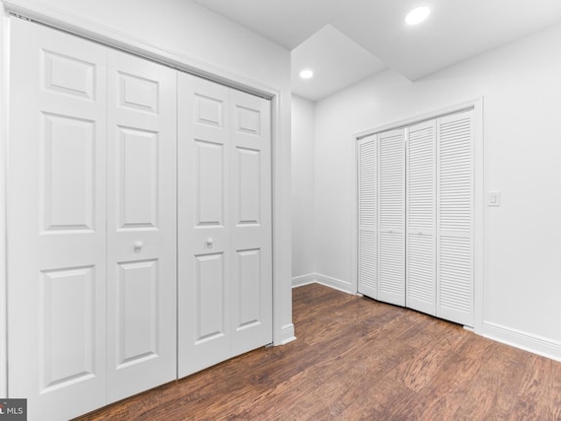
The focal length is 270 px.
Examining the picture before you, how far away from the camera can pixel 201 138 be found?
5.87ft

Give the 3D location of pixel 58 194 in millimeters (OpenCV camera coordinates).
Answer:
(-1121, -79, 1326)

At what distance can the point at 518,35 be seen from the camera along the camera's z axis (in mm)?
2208

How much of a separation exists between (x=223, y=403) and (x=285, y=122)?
78.7 inches

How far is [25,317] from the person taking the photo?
4.07 feet

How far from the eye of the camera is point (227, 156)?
1907mm

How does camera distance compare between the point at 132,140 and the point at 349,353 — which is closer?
the point at 132,140

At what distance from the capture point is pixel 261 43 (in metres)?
2.09

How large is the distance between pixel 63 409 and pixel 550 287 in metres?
3.26

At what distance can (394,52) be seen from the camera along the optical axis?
8.04 ft

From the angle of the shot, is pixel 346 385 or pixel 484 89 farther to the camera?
pixel 484 89

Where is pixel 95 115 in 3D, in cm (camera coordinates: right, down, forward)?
(-99, -51, 141)

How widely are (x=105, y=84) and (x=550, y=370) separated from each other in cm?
336

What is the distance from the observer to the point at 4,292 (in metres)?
1.19

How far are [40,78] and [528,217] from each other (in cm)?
334

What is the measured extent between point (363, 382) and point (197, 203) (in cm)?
158

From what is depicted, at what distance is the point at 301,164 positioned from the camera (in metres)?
3.90

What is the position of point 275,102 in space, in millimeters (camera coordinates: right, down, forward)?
(-43, -878, 2174)

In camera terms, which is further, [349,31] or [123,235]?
[349,31]

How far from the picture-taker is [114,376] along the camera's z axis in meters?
1.47

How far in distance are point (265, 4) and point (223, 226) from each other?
59.6 inches
